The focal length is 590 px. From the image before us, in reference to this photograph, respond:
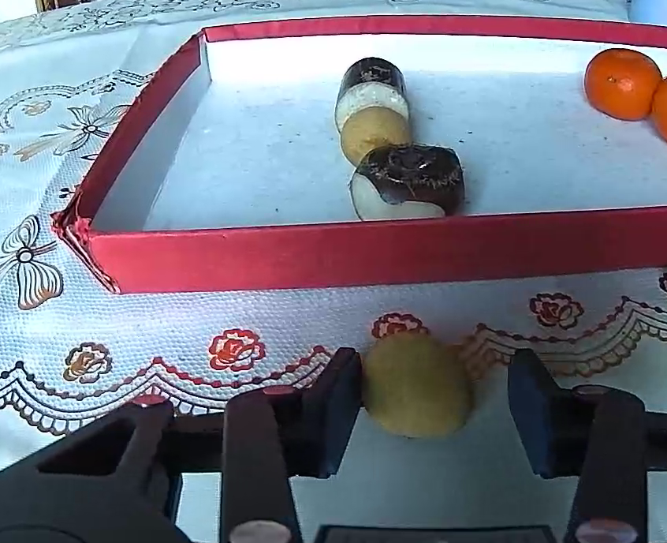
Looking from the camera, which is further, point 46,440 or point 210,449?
point 46,440

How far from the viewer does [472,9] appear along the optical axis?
43.6 cm

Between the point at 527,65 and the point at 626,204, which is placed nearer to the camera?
the point at 626,204

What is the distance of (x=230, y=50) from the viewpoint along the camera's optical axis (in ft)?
1.089

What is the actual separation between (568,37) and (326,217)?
0.205 m

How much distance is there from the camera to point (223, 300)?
20.5cm

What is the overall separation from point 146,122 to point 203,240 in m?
0.107

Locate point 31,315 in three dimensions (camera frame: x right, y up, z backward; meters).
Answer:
(-0.116, -0.018, -0.204)

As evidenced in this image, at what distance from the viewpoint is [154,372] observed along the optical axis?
0.185 metres

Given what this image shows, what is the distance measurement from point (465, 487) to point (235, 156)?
189 millimetres

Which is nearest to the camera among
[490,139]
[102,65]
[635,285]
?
[635,285]

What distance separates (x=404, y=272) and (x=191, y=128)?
16.2 centimetres

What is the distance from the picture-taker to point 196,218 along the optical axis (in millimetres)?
243

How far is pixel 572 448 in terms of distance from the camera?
95mm

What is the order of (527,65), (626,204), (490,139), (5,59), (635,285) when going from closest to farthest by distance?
(635,285), (626,204), (490,139), (527,65), (5,59)

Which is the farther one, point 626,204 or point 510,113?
point 510,113

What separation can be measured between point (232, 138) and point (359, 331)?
14.3 cm

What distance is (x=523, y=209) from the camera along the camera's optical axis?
23.2 cm

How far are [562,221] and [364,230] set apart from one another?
2.51 inches

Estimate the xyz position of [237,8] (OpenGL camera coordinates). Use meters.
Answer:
(-0.090, 0.224, -0.475)

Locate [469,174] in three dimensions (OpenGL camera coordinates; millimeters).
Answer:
(60, 43, -254)

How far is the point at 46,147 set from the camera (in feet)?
1.010

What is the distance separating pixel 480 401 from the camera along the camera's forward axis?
0.549 ft
